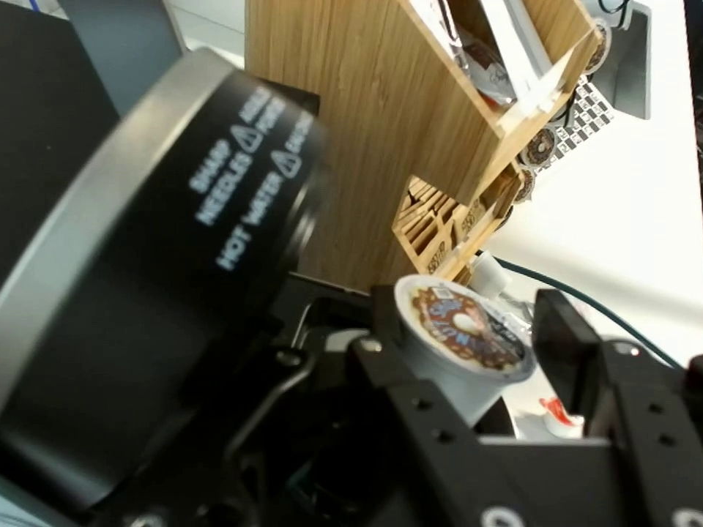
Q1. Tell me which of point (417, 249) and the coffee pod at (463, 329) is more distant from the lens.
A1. point (417, 249)

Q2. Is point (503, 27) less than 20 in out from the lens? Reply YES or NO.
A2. YES

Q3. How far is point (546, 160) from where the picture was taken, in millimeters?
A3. 594 mm

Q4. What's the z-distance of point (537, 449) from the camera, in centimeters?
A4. 9.4 cm

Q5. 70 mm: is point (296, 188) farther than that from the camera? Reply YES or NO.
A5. YES

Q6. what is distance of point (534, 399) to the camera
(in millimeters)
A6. 549 mm

